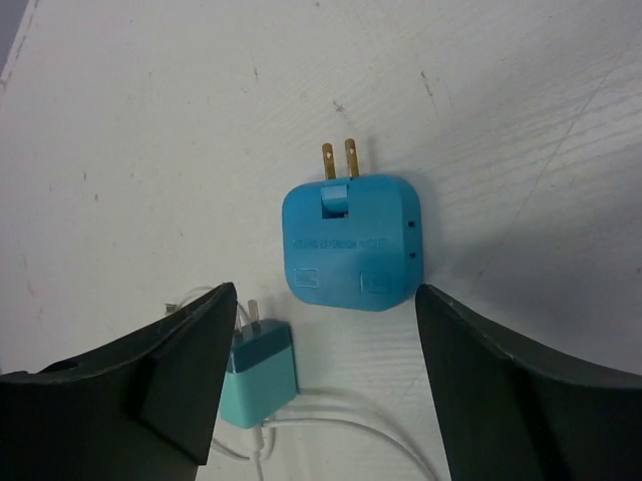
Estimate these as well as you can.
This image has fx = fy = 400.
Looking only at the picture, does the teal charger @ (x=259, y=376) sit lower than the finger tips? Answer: Yes.
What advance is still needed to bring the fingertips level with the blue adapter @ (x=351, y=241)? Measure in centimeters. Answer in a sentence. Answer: The forward distance from the fingertips along the tool axis to the blue adapter @ (x=351, y=241) is 2.7 cm.
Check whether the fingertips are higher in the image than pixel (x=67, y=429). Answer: Yes.
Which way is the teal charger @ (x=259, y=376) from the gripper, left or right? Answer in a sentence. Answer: The side of the gripper that the teal charger @ (x=259, y=376) is on is the left.
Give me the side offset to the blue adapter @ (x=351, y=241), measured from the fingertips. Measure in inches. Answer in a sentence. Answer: With respect to the gripper tips, the lateral displacement of the blue adapter @ (x=351, y=241) is 0.4 in to the right.
